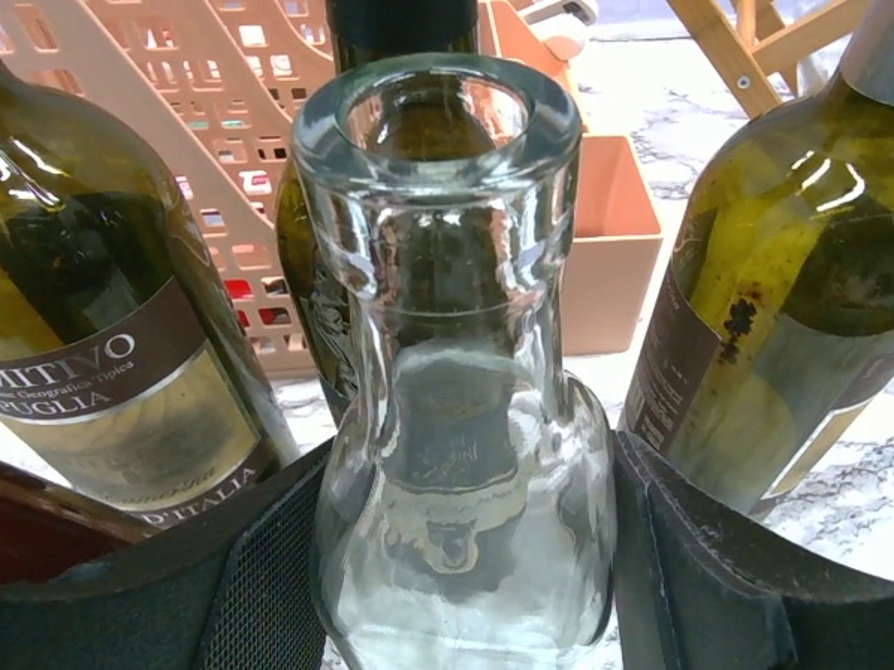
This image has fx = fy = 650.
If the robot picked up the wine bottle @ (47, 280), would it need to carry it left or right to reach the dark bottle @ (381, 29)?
right
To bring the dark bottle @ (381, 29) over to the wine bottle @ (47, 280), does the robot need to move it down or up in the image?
down
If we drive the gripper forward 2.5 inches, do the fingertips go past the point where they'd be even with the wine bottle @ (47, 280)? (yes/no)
yes
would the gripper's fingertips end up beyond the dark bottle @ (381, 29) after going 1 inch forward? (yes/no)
no
